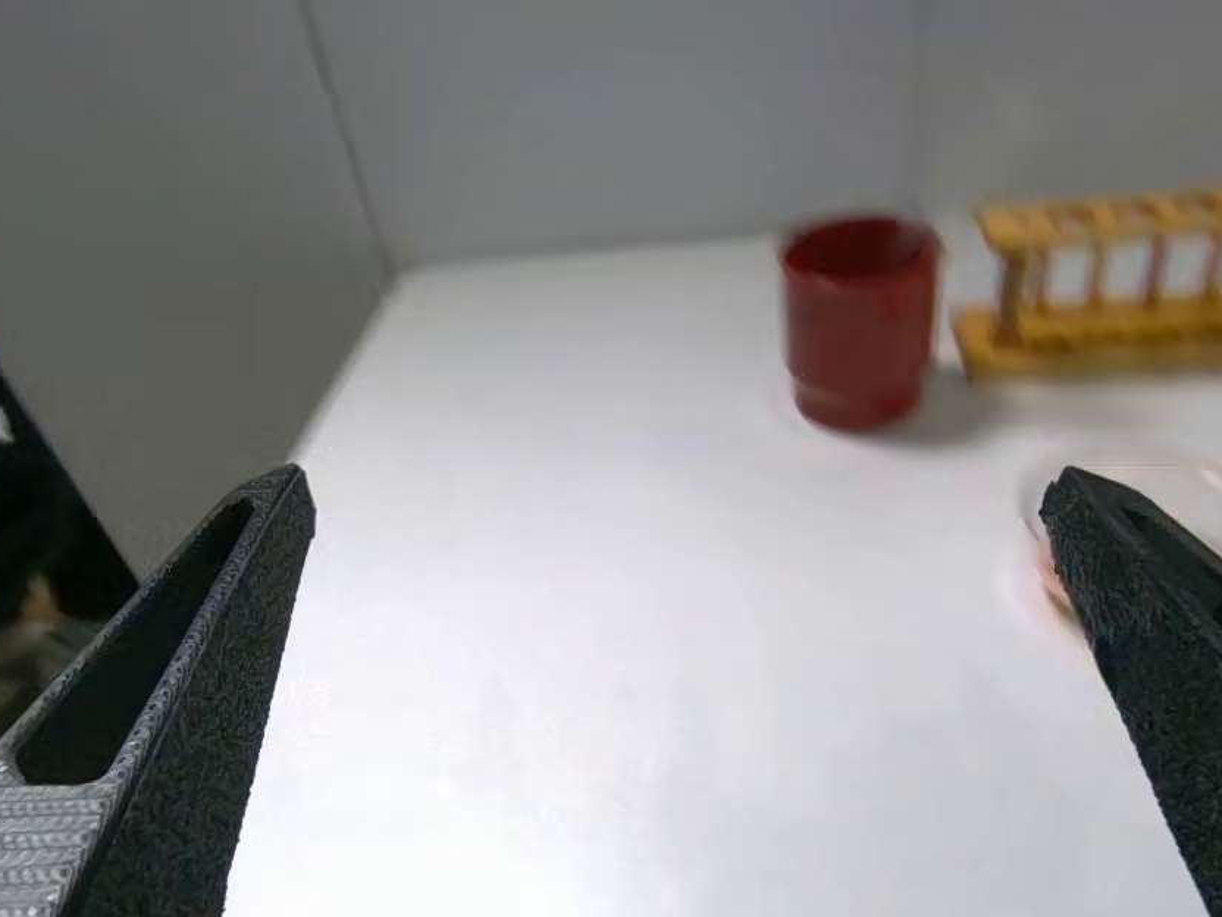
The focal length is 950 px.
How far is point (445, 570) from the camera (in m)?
0.467
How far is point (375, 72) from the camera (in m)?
0.673
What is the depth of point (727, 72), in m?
0.636
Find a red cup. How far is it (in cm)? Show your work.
Position in the image: (865, 372)
Edges: (861, 218), (861, 429)
Size in the image = 429 − 218 = 211 px
Actual size ≈ 11.4 cm
Depth = focal length × actual size ÷ size in the image = 950 × 11.4 ÷ 211 = 51.3 cm
